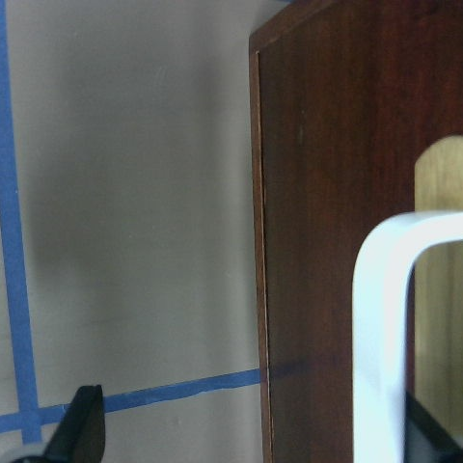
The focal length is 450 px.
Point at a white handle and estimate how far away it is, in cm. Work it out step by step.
Position in the image: (381, 327)
Endpoints: (353, 441), (429, 211)
Size in pixels = sqrt((429 - 353)^2 + (441 - 211)^2) = 242 px
True size ≈ 7.3 cm
Distance from the camera = focal length * true size / size in pixels = 450 * 7.3 / 242 = 13.6 cm
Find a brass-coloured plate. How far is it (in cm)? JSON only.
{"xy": [458, 289], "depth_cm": 13.2}
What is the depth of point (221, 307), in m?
0.280
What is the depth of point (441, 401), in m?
0.139
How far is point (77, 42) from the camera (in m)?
0.239
